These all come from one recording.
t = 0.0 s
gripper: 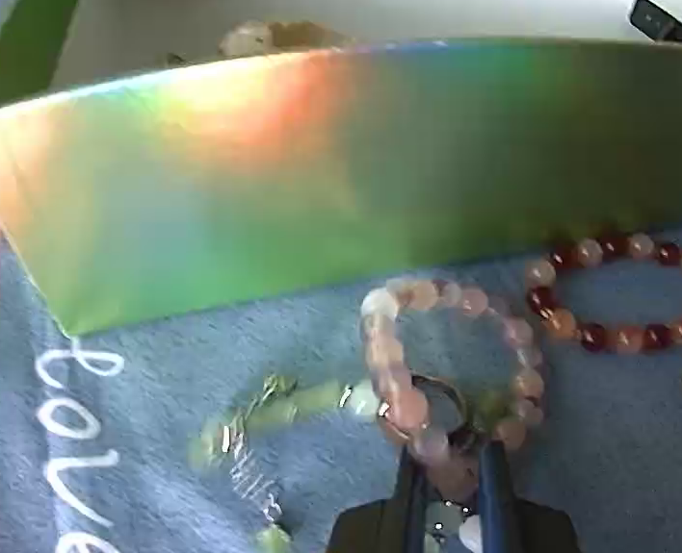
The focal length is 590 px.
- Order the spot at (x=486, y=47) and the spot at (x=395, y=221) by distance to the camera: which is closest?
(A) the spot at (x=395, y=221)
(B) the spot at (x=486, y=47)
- (B)
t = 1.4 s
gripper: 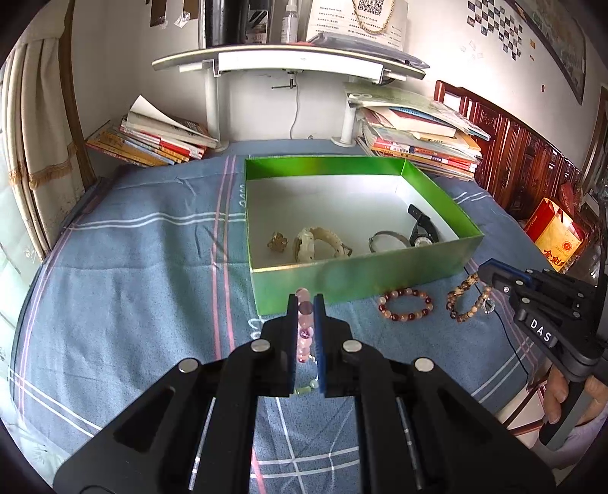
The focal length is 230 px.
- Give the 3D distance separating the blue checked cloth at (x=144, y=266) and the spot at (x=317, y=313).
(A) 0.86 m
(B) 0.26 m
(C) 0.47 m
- (B)
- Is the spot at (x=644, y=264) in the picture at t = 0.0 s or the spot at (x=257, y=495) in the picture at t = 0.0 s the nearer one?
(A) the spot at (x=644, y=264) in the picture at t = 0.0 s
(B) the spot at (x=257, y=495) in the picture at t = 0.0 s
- (B)
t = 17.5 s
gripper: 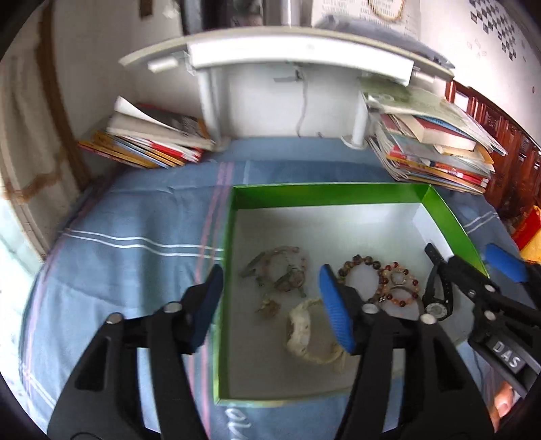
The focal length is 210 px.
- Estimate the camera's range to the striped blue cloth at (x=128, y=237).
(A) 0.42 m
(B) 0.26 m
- (B)
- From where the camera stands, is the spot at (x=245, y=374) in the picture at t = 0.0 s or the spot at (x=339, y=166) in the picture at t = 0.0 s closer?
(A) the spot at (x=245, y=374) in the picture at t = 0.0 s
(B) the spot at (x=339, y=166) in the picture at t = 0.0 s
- (B)
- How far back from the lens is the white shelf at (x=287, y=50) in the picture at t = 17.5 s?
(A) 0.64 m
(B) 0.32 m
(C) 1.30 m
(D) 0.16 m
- (D)
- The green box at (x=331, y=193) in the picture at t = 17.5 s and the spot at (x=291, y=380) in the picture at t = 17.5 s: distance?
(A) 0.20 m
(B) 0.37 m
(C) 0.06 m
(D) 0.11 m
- (A)
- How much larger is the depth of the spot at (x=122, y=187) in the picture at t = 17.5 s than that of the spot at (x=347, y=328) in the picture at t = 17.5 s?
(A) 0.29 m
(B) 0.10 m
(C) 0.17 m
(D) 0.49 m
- (A)
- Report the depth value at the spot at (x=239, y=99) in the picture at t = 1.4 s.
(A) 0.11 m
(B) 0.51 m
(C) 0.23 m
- (B)
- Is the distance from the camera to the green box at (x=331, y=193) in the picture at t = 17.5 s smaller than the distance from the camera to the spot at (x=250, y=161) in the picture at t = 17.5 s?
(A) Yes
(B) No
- (A)
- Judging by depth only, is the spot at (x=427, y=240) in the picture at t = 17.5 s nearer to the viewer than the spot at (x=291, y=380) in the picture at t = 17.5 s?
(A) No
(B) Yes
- (A)
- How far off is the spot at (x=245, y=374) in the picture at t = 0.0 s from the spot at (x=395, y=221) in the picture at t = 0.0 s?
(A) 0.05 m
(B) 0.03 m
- (A)
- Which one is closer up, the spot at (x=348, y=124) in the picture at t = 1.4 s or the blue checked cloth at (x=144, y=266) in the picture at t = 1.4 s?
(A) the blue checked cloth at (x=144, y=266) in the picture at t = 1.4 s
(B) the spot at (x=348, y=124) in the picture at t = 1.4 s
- (A)
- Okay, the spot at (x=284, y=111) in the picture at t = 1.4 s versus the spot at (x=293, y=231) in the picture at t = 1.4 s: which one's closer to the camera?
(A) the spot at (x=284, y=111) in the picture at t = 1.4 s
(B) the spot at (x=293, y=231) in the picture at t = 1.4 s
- (B)
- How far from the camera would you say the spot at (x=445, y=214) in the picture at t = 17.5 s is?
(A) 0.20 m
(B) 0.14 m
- (A)
